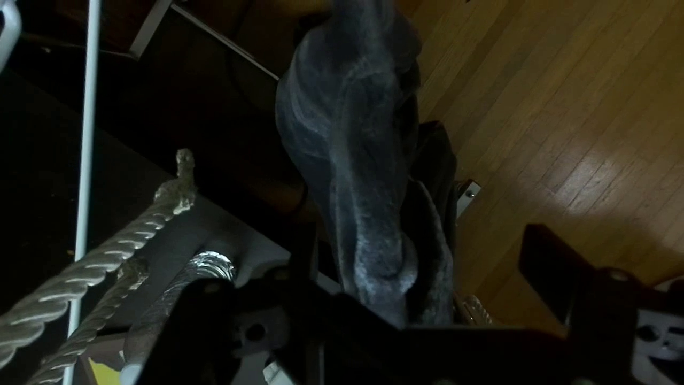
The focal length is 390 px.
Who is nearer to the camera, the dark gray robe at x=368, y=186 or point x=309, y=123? The dark gray robe at x=368, y=186
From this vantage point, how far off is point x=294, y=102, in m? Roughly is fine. Around 0.30 m
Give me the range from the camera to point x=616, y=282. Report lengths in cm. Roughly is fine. Around 11 cm
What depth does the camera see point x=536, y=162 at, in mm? Around 914 mm
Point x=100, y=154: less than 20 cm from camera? No
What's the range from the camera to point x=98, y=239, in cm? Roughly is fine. Around 46 cm
